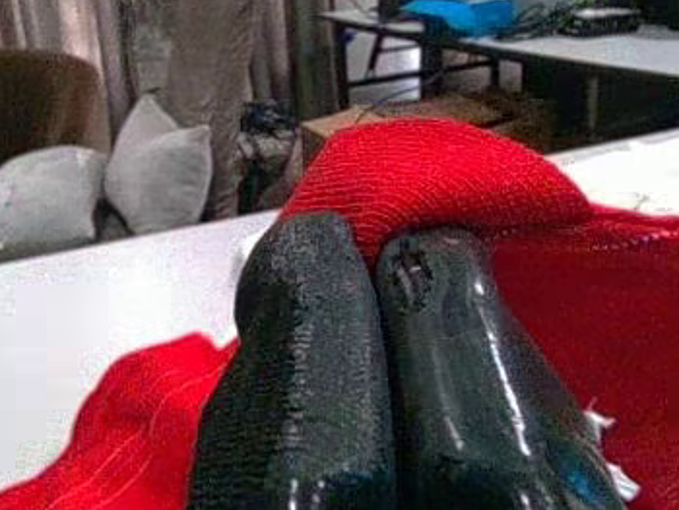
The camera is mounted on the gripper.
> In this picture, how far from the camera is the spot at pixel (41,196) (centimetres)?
about 121.9cm
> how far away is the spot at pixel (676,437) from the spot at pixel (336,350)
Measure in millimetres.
about 83mm
